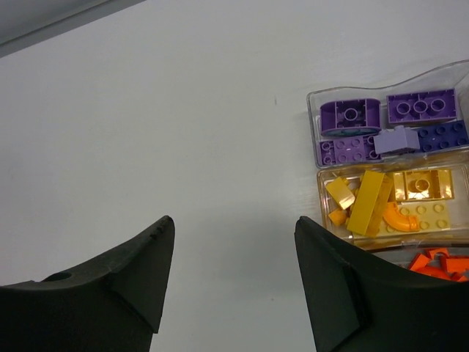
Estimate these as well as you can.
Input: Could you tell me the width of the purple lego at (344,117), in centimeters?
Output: 3.6 centimeters
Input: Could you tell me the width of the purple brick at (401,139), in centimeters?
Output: 2.6 centimeters
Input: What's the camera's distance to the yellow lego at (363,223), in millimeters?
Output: 278 millimeters
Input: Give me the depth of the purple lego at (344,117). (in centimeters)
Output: 30.8 centimeters
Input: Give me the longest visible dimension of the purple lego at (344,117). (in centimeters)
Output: 6.1 centimeters
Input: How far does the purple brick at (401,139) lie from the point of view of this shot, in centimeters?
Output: 27.7 centimeters
